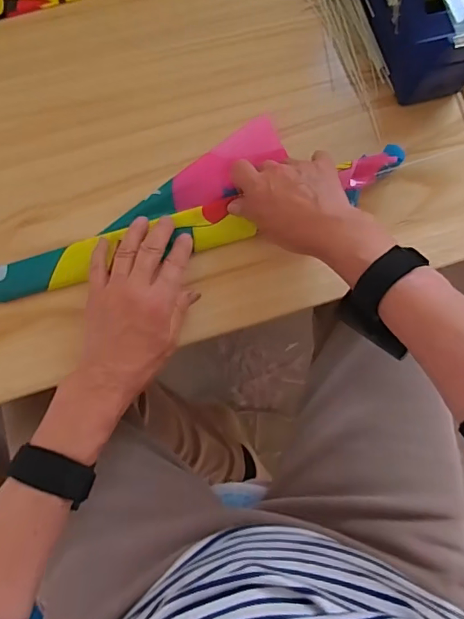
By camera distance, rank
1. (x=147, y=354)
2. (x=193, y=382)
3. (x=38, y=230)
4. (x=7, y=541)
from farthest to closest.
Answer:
(x=193, y=382), (x=38, y=230), (x=147, y=354), (x=7, y=541)

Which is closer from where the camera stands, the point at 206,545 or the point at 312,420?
the point at 206,545

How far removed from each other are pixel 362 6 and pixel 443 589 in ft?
1.886

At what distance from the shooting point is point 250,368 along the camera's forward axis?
0.976 metres

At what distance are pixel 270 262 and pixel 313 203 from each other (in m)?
0.099

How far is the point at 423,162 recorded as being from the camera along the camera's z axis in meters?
0.492

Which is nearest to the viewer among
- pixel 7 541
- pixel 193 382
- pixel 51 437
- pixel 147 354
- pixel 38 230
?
pixel 7 541

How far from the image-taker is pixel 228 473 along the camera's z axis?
30.30 inches

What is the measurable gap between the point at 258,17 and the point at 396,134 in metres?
0.203

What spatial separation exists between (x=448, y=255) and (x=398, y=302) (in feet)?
0.603

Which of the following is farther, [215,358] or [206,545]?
[215,358]

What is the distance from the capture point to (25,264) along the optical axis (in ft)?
1.541

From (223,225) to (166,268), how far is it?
0.086 m

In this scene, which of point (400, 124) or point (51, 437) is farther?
point (400, 124)

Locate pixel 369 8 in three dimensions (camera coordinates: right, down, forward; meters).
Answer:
(0.152, -0.331, 0.480)

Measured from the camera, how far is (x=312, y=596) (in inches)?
13.69

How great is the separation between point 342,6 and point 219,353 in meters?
0.666

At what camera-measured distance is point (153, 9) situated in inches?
19.31

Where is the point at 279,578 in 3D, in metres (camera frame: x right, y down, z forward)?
(0.034, 0.191, 0.361)

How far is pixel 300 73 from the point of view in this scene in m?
0.502

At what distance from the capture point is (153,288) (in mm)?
406

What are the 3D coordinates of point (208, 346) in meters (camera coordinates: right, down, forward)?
(-0.047, 0.072, 0.977)

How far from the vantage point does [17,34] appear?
49.2 cm
